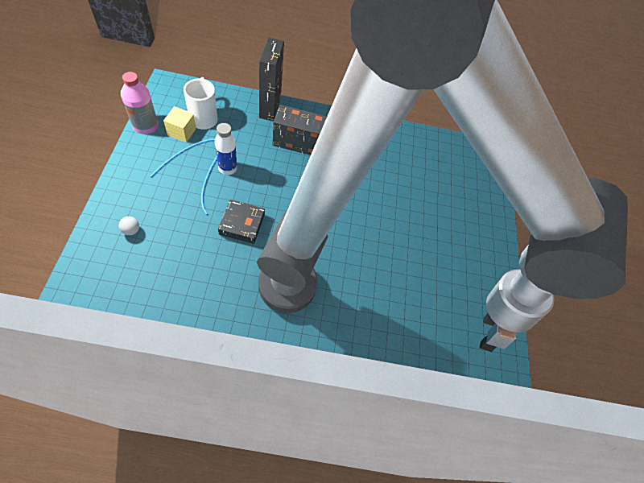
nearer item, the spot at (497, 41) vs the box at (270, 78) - the spot at (497, 41)
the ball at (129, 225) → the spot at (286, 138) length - 0.417m
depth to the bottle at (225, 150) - 0.936m
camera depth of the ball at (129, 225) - 0.879m
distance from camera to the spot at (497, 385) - 0.273m
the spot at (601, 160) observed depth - 2.360m
